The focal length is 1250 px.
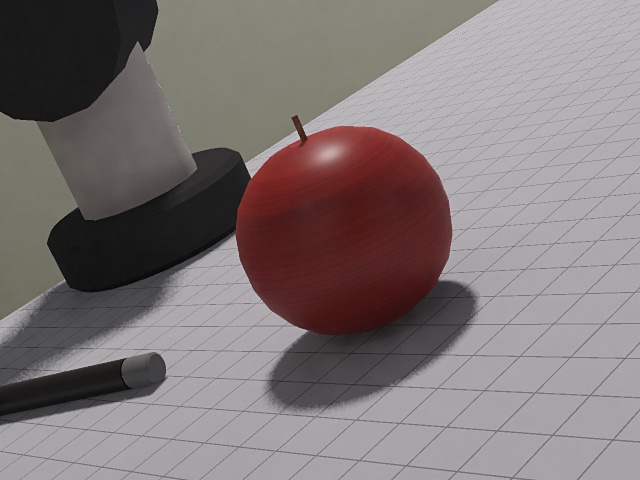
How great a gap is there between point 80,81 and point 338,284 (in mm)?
276

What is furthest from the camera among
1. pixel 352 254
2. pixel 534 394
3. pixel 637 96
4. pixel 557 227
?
pixel 637 96

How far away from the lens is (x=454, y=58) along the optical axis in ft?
2.98

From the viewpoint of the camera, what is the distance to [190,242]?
68.9cm

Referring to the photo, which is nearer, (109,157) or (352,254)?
(352,254)

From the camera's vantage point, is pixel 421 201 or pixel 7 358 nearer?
pixel 421 201

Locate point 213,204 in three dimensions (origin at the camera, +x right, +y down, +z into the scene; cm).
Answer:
(-5.9, -2.0, 69.6)

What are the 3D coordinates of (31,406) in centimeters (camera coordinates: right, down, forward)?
(-12.8, 7.4, 55.7)

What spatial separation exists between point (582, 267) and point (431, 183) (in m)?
0.06

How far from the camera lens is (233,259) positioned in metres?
0.66

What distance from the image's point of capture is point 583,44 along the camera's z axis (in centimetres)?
78.1

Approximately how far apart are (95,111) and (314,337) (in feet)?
0.81

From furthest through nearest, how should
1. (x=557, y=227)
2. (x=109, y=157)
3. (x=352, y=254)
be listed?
(x=109, y=157)
(x=557, y=227)
(x=352, y=254)

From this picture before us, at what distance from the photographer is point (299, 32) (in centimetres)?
328.5

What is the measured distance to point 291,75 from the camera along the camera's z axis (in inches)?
131.20

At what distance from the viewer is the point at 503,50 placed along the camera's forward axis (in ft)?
2.83

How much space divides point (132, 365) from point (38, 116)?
0.673 ft

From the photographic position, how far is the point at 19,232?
12.002ft

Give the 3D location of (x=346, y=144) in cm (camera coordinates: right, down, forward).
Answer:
(1.0, -3.5, 45.8)

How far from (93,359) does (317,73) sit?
2769 mm

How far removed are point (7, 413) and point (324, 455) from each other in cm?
21.9

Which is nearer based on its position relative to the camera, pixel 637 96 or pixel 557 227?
pixel 557 227

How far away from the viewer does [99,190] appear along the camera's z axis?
704 mm
